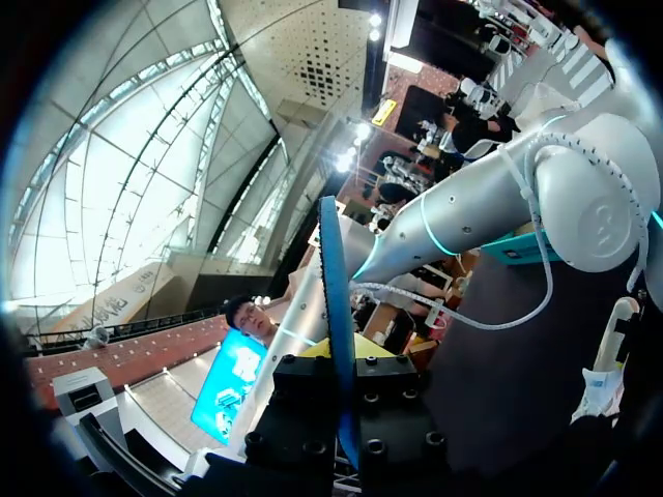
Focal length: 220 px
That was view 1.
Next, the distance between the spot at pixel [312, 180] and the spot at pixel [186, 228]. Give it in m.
4.09 meters

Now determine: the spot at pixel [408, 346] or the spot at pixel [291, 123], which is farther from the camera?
The spot at pixel [291, 123]

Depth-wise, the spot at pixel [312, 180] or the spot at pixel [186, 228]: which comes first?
The spot at pixel [186, 228]

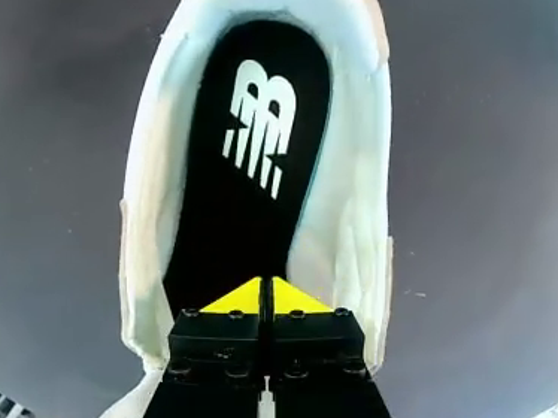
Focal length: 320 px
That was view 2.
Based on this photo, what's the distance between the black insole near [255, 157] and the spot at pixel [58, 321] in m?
0.24 meters

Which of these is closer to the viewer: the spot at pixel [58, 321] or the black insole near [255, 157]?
The black insole near [255, 157]

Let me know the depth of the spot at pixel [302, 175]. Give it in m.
0.13 meters

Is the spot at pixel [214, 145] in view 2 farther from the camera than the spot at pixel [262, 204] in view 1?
No

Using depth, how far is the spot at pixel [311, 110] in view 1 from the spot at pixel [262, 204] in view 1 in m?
3.11 meters

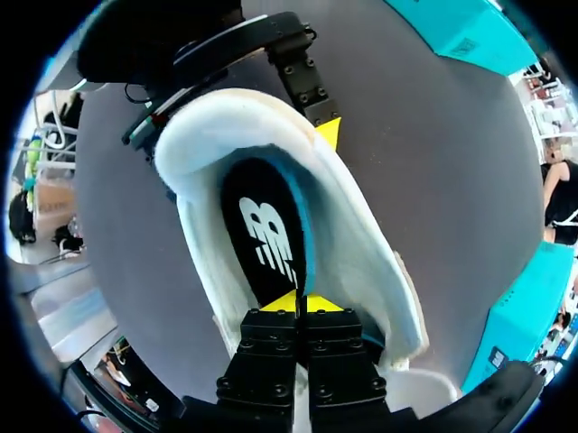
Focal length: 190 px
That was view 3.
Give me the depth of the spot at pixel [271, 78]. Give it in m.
0.14 meters

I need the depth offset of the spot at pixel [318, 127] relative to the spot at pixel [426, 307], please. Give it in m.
-0.07 meters

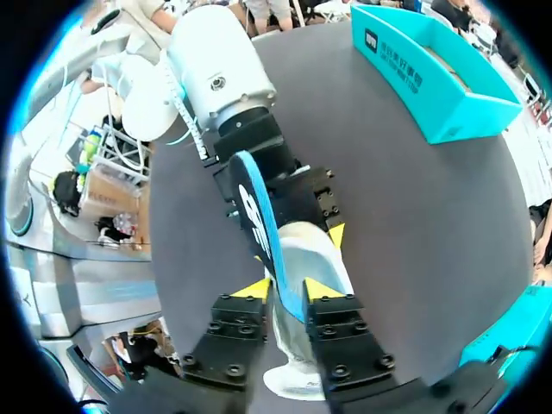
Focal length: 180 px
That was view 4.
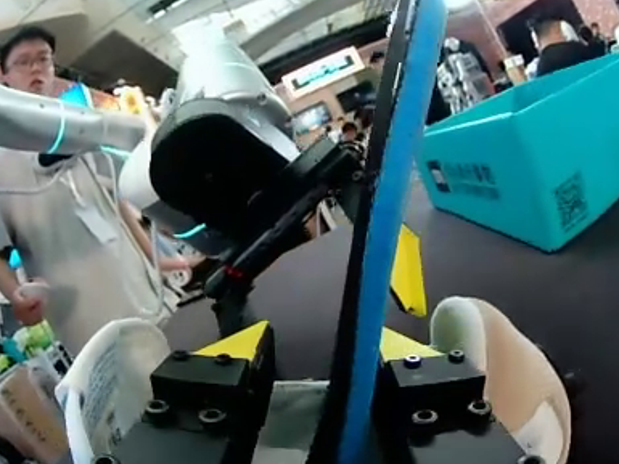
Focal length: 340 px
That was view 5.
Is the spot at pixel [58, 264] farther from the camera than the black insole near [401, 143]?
Yes

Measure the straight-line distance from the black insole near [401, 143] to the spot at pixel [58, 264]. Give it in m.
0.92 meters

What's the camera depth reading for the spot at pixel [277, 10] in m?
5.62 meters

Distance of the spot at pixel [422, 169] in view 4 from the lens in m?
0.24 meters

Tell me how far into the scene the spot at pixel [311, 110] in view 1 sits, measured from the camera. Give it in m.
5.17 meters

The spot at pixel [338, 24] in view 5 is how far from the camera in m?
6.10 meters

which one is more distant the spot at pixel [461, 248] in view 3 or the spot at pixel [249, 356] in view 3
The spot at pixel [461, 248] in view 3

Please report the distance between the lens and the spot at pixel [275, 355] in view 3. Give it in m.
0.06 meters

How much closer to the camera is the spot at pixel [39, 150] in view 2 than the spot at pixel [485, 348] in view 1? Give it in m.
0.38 meters

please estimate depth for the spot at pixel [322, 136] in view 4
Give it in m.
0.29 meters

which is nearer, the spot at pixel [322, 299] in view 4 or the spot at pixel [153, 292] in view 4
The spot at pixel [322, 299] in view 4

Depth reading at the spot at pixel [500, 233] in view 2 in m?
0.21 meters

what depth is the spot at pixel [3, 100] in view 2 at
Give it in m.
0.15 meters

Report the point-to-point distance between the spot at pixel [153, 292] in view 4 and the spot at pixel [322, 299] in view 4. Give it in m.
0.76 meters

